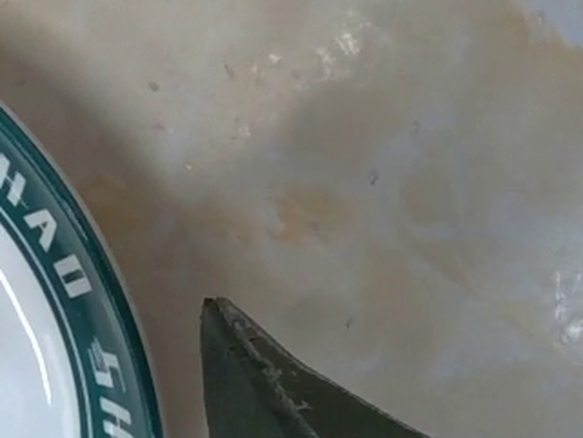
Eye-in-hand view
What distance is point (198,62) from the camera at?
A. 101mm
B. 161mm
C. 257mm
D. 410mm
B.
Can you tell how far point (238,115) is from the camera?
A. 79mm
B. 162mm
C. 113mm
B.
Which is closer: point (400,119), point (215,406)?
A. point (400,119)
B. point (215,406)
B.
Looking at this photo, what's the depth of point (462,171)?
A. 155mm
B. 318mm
A.
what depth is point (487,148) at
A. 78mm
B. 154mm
B.
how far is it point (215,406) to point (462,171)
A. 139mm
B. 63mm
B.
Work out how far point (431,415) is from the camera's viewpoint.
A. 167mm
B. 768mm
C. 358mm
A.
